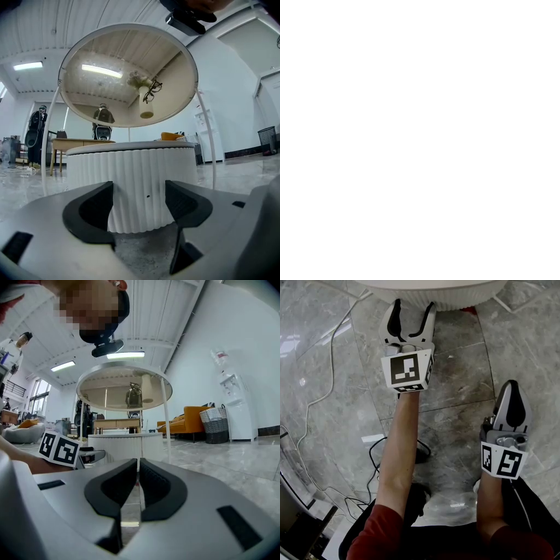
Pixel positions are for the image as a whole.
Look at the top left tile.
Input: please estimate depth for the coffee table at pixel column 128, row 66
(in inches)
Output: 7.6 in
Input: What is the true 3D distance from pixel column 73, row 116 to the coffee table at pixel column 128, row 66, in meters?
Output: 3.706 m
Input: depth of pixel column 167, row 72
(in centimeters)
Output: 22.1 cm
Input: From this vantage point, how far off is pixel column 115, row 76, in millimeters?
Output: 230 mm
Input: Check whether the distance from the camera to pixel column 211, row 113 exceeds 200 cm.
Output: no
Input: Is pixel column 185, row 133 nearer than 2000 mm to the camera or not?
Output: yes
